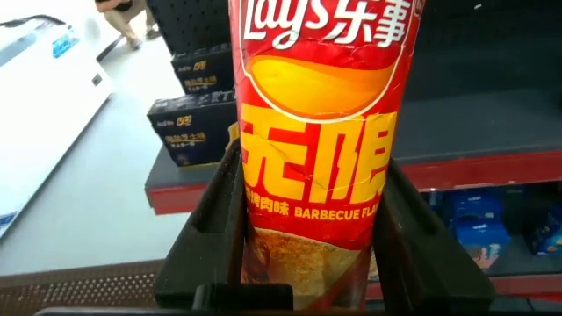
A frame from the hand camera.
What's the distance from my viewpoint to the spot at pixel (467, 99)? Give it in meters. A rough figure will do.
Close to 0.44 meters.
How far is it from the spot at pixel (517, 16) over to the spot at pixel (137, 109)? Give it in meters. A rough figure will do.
2.21 meters or so.
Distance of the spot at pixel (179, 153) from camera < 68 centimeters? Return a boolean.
True
